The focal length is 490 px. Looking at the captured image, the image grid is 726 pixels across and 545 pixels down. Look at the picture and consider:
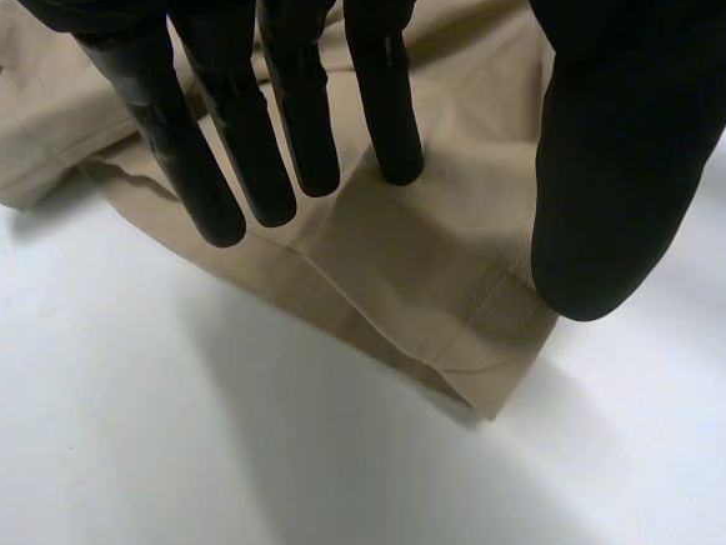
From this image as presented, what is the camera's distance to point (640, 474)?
124 mm

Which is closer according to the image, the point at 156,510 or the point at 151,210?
the point at 156,510

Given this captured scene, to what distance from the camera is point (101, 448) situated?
0.547ft

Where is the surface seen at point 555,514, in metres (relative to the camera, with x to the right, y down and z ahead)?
(0.050, 0.063, 0.125)

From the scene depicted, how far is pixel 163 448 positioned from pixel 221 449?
0.02 metres

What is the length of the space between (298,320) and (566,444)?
0.316ft

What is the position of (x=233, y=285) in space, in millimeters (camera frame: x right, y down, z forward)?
(-51, 5, 194)

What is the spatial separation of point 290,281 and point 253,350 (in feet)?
0.10

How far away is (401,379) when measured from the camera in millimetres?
156

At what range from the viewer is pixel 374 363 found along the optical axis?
0.529 ft

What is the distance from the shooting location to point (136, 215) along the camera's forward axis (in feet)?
0.76

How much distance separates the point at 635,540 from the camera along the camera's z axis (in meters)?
0.12

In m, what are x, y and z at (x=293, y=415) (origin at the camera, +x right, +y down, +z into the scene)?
(-0.022, 0.046, 0.157)

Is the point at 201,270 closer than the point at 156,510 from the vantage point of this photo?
No

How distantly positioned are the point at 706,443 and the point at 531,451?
0.148 ft

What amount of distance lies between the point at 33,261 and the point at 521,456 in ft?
0.75

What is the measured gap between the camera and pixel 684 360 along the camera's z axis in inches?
5.43

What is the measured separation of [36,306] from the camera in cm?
21.4

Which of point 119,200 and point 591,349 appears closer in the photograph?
point 591,349

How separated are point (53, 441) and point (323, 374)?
99mm

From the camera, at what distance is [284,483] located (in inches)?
5.83
